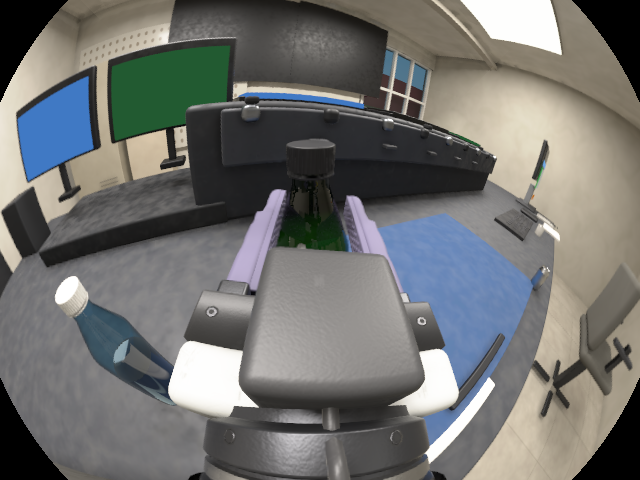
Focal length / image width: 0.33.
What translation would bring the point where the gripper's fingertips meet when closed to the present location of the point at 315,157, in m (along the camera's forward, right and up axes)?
(-0.057, 0.001, 0.015)

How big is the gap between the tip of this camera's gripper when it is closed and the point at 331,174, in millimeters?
45

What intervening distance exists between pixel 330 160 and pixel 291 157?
0.023 meters

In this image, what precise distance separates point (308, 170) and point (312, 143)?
0.064 feet

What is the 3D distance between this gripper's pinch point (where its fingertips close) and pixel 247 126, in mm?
436

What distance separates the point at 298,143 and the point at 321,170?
23 millimetres

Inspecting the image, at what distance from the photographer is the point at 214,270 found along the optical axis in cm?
47.3

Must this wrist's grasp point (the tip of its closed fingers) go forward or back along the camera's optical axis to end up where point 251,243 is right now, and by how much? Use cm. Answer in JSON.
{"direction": "back", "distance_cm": 6.5}

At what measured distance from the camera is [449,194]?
1210 mm

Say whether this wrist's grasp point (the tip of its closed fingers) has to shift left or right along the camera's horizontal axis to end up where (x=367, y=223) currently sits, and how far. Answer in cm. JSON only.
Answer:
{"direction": "right", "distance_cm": 3.3}

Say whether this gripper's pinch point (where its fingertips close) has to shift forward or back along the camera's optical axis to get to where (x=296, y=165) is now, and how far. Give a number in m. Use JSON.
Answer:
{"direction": "back", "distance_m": 0.052}

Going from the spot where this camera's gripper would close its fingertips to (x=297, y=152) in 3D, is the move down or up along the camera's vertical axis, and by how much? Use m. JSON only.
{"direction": "up", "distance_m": 0.018}

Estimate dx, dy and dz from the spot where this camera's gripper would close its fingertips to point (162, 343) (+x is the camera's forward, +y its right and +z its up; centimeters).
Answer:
(12.6, -30.3, -23.2)

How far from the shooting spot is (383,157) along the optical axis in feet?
2.401

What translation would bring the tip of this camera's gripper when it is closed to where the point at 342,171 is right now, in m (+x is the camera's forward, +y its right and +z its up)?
(0.582, 0.087, 0.224)

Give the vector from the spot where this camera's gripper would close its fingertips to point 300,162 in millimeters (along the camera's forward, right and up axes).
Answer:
(-54, -7, 13)

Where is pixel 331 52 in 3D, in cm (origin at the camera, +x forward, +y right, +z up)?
(211.1, 16.1, 262.9)

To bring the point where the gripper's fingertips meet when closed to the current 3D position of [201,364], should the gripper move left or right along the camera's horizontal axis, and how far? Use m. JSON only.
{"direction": "left", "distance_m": 0.027}

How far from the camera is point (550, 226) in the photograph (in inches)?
49.21

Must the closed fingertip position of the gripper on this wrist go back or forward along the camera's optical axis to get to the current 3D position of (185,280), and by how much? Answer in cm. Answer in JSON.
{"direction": "forward", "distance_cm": 26.5}
